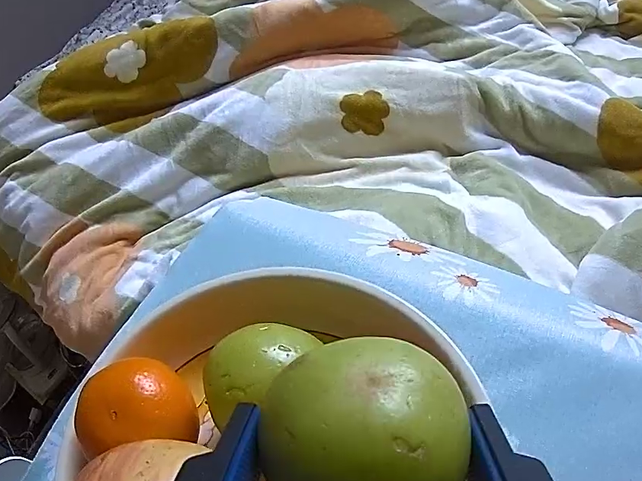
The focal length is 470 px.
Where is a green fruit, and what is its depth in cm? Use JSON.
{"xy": [364, 441], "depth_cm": 8.9}
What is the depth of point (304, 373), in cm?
10.3
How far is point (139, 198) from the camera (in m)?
0.602
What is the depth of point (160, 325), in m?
0.216
